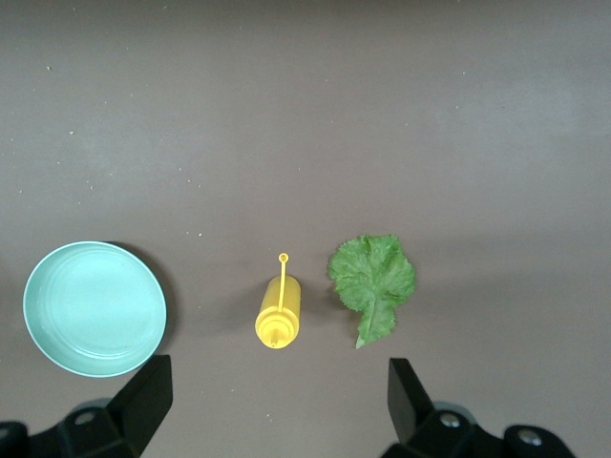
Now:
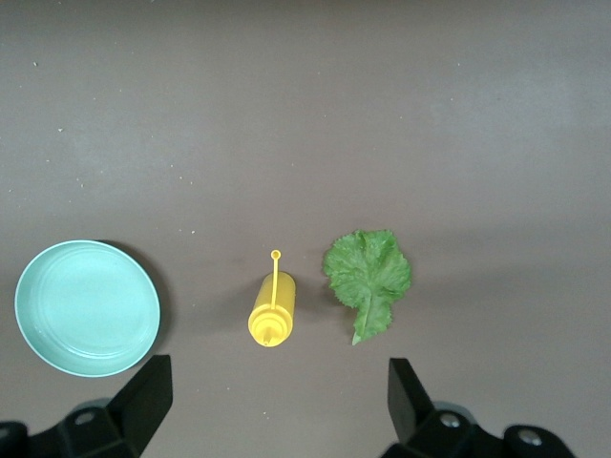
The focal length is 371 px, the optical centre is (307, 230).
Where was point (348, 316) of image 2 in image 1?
[353, 319]
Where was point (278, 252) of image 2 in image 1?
[285, 255]
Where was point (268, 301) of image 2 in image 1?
[275, 304]
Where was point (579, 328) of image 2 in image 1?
[581, 334]
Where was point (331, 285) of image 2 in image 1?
[336, 289]
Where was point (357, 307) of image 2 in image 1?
[361, 311]
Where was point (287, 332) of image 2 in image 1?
[294, 334]
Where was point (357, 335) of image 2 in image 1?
[361, 338]
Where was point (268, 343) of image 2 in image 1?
[275, 344]
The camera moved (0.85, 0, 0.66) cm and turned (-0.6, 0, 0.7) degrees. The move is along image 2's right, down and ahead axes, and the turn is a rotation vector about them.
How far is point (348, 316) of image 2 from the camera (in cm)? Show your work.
Match in image 1: (353, 319)
Lens distortion: small
Without the rotation = (353, 319) rotated by (0.6, 0, -0.7) degrees = (354, 314)
Shift in x = 354 − 348 = 6 px, too small to triangulate
Estimated depth ≈ 54.2 cm
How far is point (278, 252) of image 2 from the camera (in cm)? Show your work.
Match in image 1: (285, 255)
Lens distortion: small
Without the rotation = (285, 255) rotated by (0.6, 0, -0.7) degrees = (285, 251)
Shift in x = 285 − 278 = 7 px, too small to triangulate
Estimated depth ≈ 51.4 cm
